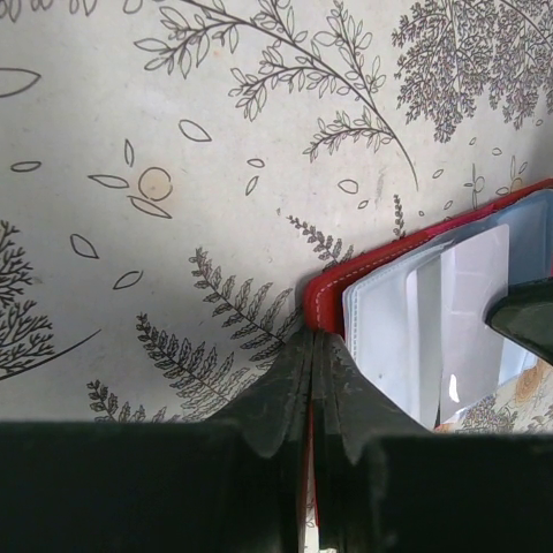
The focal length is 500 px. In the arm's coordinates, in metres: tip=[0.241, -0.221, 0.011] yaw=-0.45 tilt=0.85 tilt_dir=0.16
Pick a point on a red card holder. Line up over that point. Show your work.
Red card holder: pixel (325, 288)
Where the gripper would land: (305, 338)
Error right in the image ≈ 0.004 m
Error up in the image ≈ 0.017 m
Image right, in the arm's axes = (cos(yaw), sin(yaw)) = (cos(-0.45), sin(-0.45)) = (0.900, -0.435)
Image up, in the arm's axes = (-sin(yaw), cos(yaw)) = (0.435, 0.900)
Move = error right × image right + error up × image up = 0.004 × (0.900, -0.435) + 0.017 × (0.435, 0.900) = (0.011, 0.014) m
New position = tip + move = (0.241, -0.221) + (0.011, 0.014) = (0.252, -0.207) m
Length of the move = √(0.011² + 0.014²) = 0.018 m
Lined up before the move (within 0.02 m)? 0.018 < 0.02, so yes
